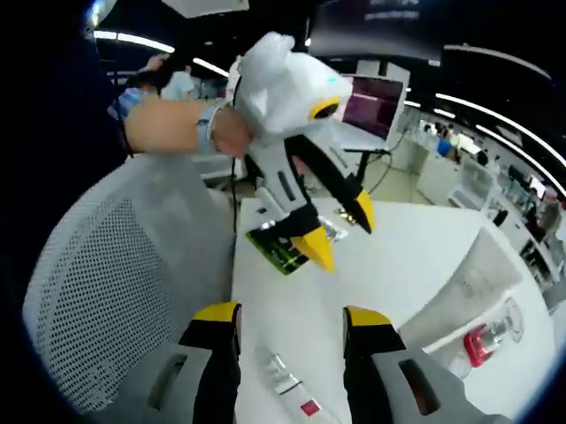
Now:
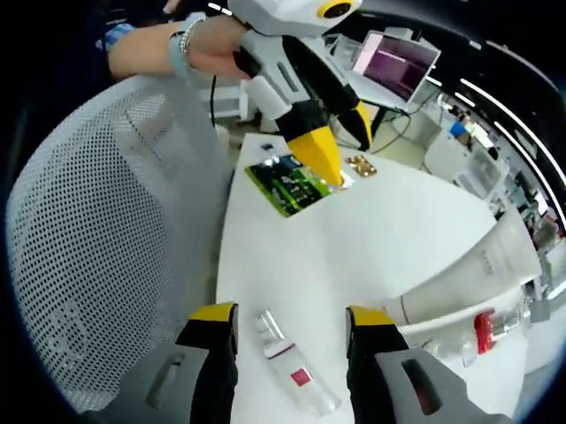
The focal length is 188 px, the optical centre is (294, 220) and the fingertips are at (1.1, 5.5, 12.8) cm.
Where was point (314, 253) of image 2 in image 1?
[314, 302]
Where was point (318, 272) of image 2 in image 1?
[319, 318]
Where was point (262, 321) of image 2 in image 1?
[272, 364]
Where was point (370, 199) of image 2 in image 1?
[362, 244]
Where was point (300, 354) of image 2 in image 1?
[307, 389]
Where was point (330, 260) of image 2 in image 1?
[329, 306]
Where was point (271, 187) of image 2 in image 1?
[270, 249]
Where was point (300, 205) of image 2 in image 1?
[297, 262]
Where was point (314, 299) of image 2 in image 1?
[317, 342]
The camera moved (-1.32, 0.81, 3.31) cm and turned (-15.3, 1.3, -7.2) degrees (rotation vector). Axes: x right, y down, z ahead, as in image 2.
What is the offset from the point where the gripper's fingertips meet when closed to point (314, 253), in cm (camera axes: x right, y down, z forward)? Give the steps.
Match in image 1: (314, 302)
Lens distortion: small
With the camera's turn undone = (314, 302) rotated by (15.3, -1.3, 7.2) degrees = (302, 249)
Shift in x = 302 - 314 = -12 px
Pixels from centre = 302 - 294 = 8 px
Depth = (focal length × move right - pixels from centre × move ahead) / shift = (188 × (-1.32) - 8 × 3.31) / (-12) = (-248.16 - 26.48) / (-12) = -274.64 / (-12) = 22.9 cm
Right of the camera = (x - centre x) × depth / focal length = (314 - 294) × 22.9 / 188 = 2.4 cm
Down from the camera = (y - centre y) × depth / focal length = (253 - 220) × 22.9 / 188 = 4.0 cm
From the fingertips = (right, down, depth) - fingertips = (2.4, 4.0, 22.9) - (1.1, 5.5, 12.8) = (1.3, -1.5, 10.1) cm
Would the fingertips close on that exact spot? no
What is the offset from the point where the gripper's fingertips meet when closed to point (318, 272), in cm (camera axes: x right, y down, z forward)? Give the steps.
Match in image 1: (319, 318)
Lens distortion: small
With the camera's turn undone = (319, 318) rotated by (15.3, -1.3, 7.2) degrees = (304, 263)
Shift in x = 304 - 318 = -14 px
Pixels from centre = 304 - 294 = 10 px
Depth = (focal length × move right - pixels from centre × move ahead) / shift = (188 × (-1.32) - 10 × 3.31) / (-14) = (-248.16 - 33.1) / (-14) = -281.26 / (-14) = 20.1 cm
Right of the camera ≈ 2.7 cm
Down from the camera ≈ 5.7 cm
From the fingertips = (right, down, depth) - fingertips = (2.7, 5.7, 20.1) - (1.1, 5.5, 12.8) = (1.6, 0.2, 7.3) cm
Would the fingertips close on that exact spot? no
